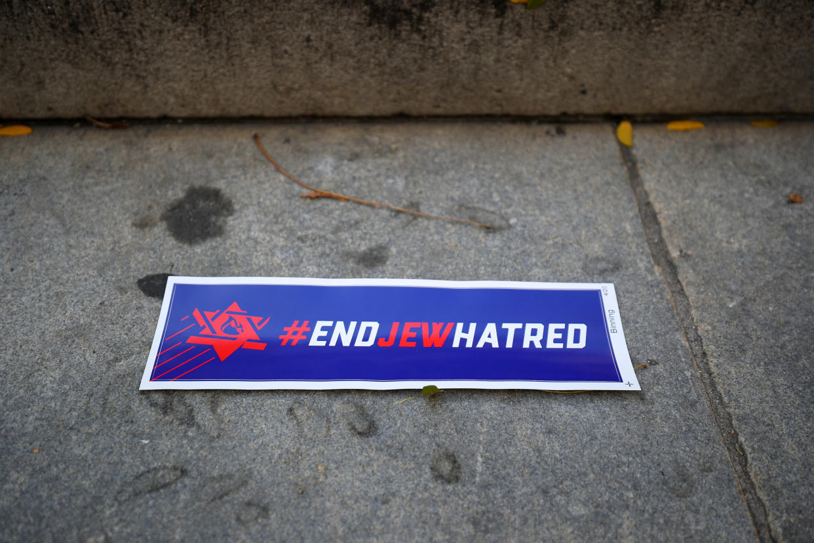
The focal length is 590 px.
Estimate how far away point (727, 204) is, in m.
0.412
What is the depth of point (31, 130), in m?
0.426
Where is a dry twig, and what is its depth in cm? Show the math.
Position in the image: (343, 198)
Edge pixels: (257, 147), (493, 229)
Size in the image = √((493 − 257)² + (229 − 147)²) = 250 px
Real size ≈ 17.2 cm
Depth = focal length × real size ÷ size in the image = 590 × 17.2 ÷ 250 = 40.6 cm
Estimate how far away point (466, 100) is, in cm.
44.1
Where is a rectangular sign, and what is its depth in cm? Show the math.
Position in the image: (389, 334)
Edge pixels: (157, 334), (621, 338)
Size in the image = √((621 − 157)² + (338 − 334)²) = 464 px
Real size ≈ 27.4 cm
Depth = focal length × real size ÷ size in the image = 590 × 27.4 ÷ 464 = 34.8 cm
